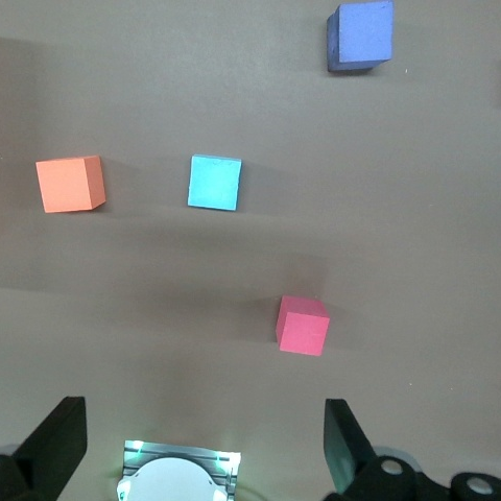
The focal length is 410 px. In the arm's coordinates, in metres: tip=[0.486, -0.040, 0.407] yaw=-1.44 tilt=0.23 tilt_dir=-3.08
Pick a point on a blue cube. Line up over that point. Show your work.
Blue cube: at (360, 26)
Spot straight below the gripper: (229, 205)
Gap right in the image: about 0.149 m
Gap up in the image: about 0.208 m
Image right, in the arm's axes = (cos(yaw), sin(yaw)) = (cos(-1.44), sin(-1.44)) = (0.130, -0.991)
Image up, in the arm's axes = (-sin(yaw), cos(yaw)) = (0.991, 0.130)
Move = gap right * image right + gap up * image up = 0.149 * (0.130, -0.991) + 0.208 * (0.991, 0.130) = (0.225, -0.121) m
Goal = tip + move = (0.486, -0.040) + (0.225, -0.121) = (0.711, -0.161) m
Length of the move = sqrt(0.225^2 + (-0.121)^2) = 0.255 m
Lined up to begin with (within 0.02 m)? 0.255 >= 0.02, so no
